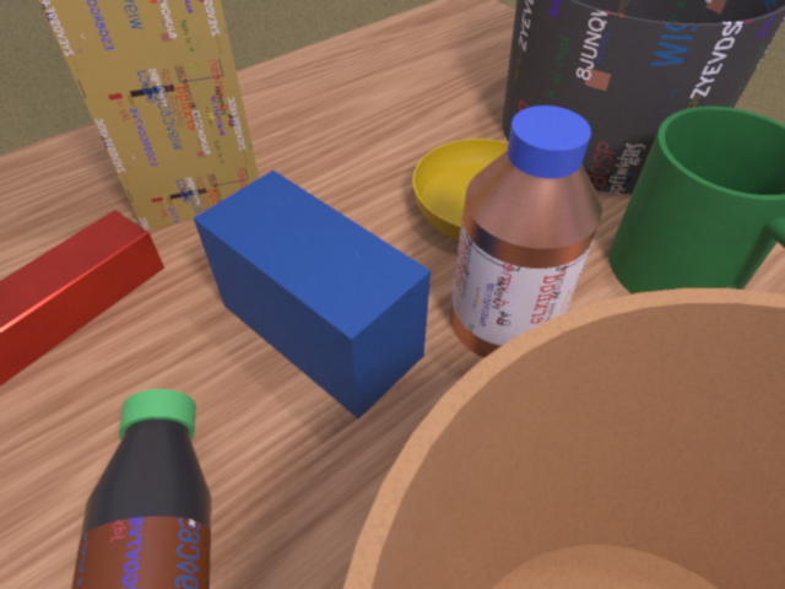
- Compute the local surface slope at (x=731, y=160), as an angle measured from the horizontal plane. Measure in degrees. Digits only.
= 90
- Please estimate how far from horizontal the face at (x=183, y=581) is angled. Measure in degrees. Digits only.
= 53
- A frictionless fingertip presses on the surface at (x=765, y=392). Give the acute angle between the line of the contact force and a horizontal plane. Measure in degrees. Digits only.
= 4
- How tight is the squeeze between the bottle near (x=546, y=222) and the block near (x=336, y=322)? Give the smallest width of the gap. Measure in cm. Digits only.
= 2
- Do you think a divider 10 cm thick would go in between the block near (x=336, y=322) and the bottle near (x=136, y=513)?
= Nope
